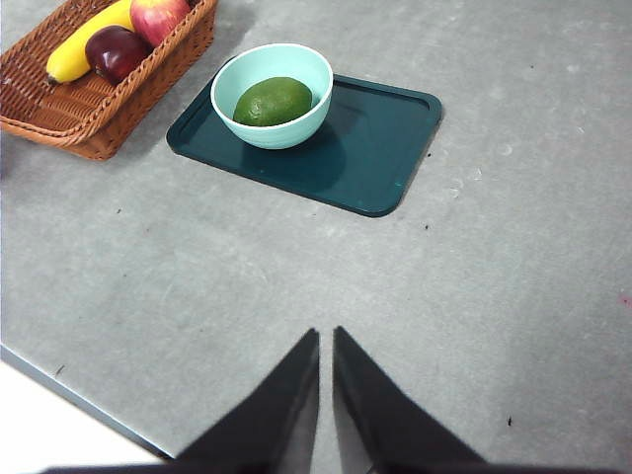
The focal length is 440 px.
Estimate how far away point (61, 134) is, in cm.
42.4
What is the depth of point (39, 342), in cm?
38.1
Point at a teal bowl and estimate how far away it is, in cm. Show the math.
Location: (296, 123)
Edge pixels: (210, 96), (331, 96)
Apparent span = 331 - 210 = 121 px
Real span: about 11.4 cm
Distance = focal length * real span / apparent span = 440 * 11.4 / 121 = 41.5 cm
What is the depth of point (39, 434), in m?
0.340
